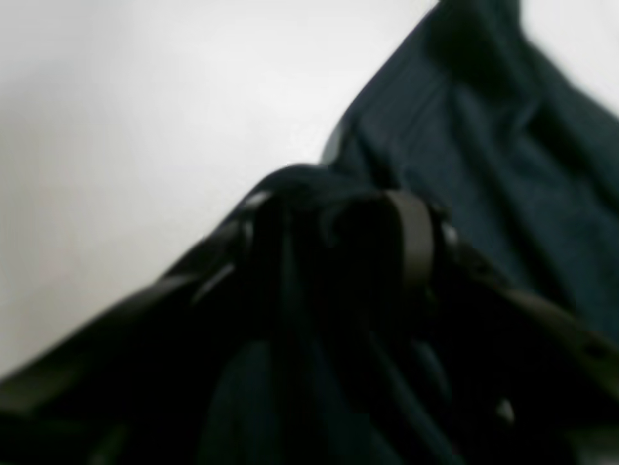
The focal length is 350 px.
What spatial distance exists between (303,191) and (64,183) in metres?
0.08

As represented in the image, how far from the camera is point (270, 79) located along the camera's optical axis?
0.500 feet

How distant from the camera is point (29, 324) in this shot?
11.5 centimetres

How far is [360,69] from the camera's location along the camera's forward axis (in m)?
0.16

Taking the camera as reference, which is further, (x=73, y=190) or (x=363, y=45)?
(x=363, y=45)

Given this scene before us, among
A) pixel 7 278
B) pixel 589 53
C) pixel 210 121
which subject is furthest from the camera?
pixel 589 53

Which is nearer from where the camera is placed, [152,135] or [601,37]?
[152,135]

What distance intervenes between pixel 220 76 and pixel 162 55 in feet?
0.08

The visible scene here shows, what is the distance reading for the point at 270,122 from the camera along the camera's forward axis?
14.7 cm

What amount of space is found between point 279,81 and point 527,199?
119 mm

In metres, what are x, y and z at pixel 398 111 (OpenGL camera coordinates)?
(0.039, 0.053, -0.150)

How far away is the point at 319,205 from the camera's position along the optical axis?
124 millimetres

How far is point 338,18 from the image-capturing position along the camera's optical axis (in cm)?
16.8

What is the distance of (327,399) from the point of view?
0.12 m

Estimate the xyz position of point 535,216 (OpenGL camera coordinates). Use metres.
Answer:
(0.098, 0.007, -0.145)

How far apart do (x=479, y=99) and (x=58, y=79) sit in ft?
0.57

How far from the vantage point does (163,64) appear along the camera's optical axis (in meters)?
0.15

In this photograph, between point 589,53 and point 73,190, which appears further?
point 589,53

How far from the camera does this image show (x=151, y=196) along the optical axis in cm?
13.1

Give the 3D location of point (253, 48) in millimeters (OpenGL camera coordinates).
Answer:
(-24, 80, -155)

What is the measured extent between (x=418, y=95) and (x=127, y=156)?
122mm

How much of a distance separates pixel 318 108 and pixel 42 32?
0.11 metres

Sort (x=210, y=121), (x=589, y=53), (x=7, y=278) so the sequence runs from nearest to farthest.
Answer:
(x=7, y=278) → (x=210, y=121) → (x=589, y=53)
